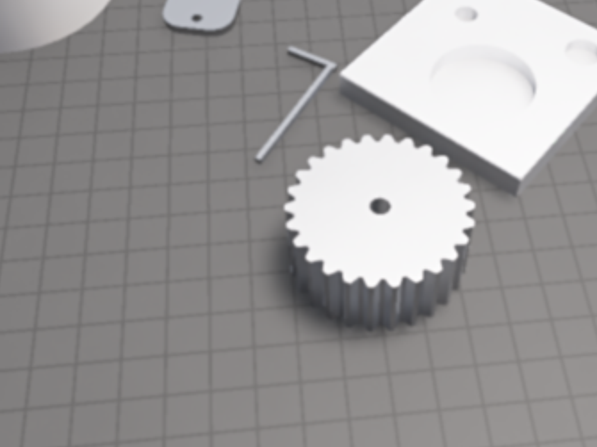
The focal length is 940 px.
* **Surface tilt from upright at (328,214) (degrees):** 90 deg
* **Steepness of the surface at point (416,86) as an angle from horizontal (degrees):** 0 deg
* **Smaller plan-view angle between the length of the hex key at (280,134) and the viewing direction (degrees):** 34 deg
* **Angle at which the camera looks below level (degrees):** 54 deg
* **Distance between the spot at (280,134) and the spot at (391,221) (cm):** 6 centimeters
